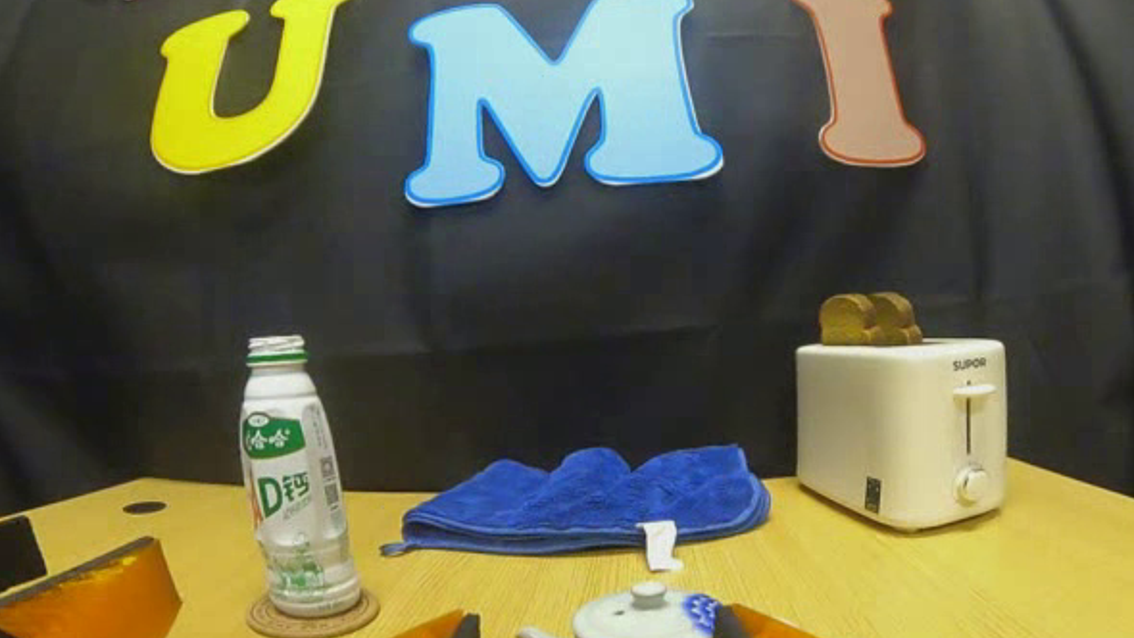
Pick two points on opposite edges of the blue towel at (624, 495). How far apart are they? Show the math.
True span: about 29.9 cm
Opposite edges: (407, 514), (762, 484)
Span in the image = sqrt((762 - 407)^2 + (514 - 484)^2) = 356 px
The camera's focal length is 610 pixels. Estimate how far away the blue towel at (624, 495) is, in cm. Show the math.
Depth = focal length * true span / span in the image = 610 * 29.9 / 356 = 51.2 cm
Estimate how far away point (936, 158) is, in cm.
64.9
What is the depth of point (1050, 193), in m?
0.563
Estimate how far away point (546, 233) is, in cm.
64.3
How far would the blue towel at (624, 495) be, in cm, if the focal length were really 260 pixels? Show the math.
Depth = focal length * true span / span in the image = 260 * 29.9 / 356 = 21.8 cm
